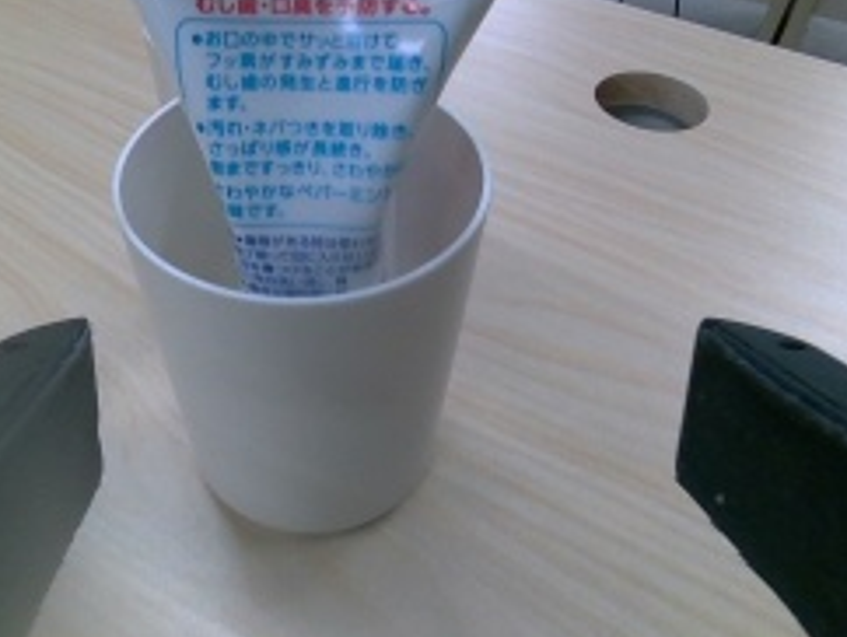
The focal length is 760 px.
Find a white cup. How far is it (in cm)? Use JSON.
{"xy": [309, 376], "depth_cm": 14.4}
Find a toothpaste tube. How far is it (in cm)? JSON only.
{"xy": [313, 8], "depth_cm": 11.5}
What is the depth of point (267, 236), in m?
0.127
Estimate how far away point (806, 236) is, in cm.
28.1
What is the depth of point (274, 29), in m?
0.116
